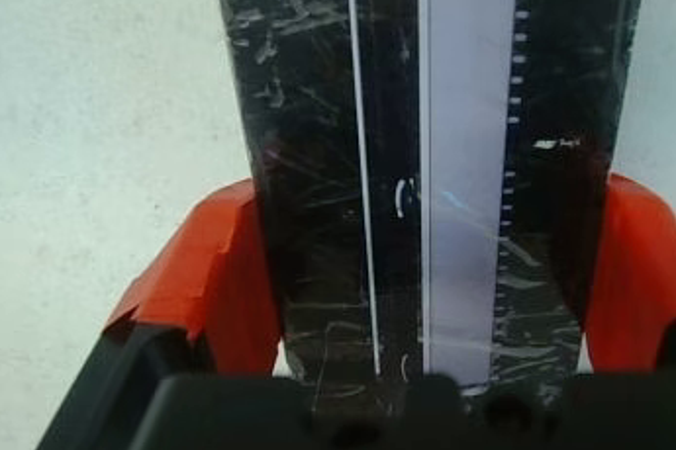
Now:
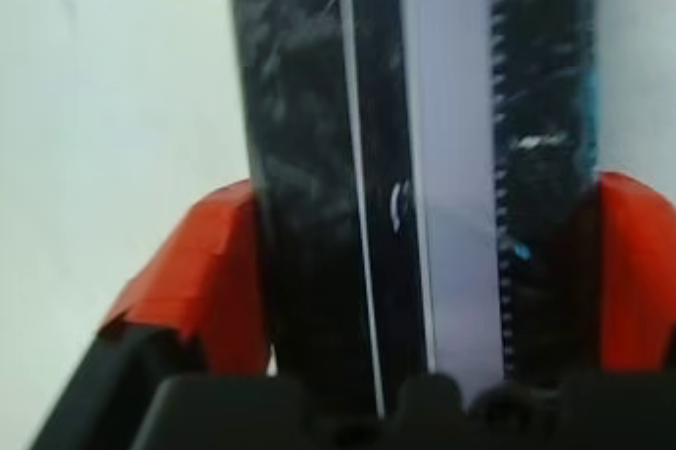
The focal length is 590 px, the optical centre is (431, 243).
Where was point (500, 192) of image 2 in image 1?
moved
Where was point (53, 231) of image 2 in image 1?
out of view
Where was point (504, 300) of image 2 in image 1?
moved
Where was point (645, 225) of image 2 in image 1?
on the gripper
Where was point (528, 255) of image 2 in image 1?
moved
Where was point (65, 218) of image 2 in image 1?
out of view
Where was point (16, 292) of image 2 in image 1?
out of view
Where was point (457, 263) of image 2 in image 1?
moved
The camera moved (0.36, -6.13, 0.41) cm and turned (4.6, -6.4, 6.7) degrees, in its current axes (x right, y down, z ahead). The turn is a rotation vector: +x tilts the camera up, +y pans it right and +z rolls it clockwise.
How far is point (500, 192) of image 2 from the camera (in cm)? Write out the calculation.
Match in image 1: it moved, so can't triangulate
Estimated depth ≈ 10.1 cm
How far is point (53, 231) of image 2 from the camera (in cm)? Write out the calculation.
Match in image 1: out of view, so can't triangulate
Estimated depth ≈ 13.8 cm
